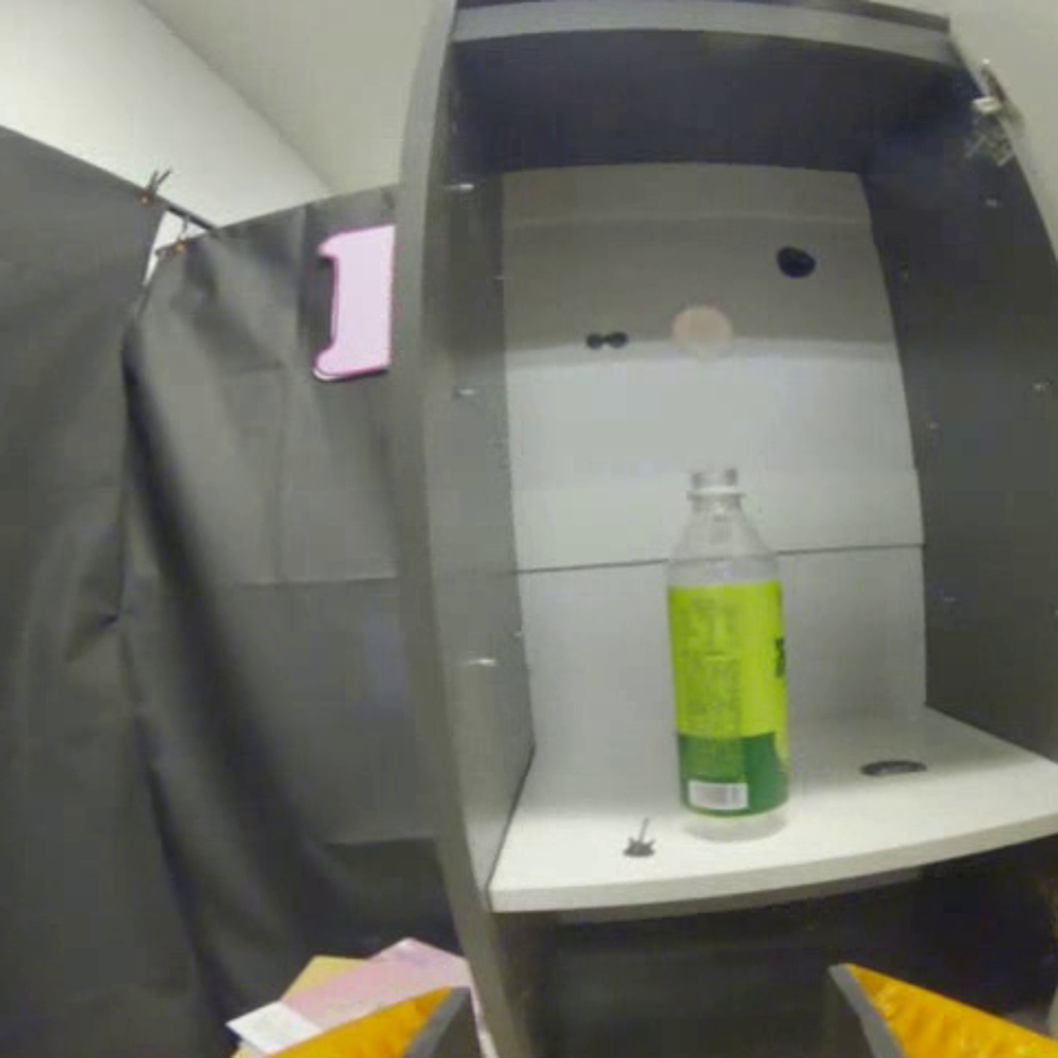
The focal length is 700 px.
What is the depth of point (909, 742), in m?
0.535
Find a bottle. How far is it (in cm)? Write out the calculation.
Position in the image: (720, 566)
Edge pixels: (673, 656), (781, 649)
Apparent size = sqrt((781 - 673)^2 + (656 - 649)^2) = 108 px
True size ≈ 5.8 cm
Depth = focal length * true size / apparent size = 700 * 5.8 / 108 = 37.6 cm
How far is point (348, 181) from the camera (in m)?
2.487
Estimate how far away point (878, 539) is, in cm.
63.5
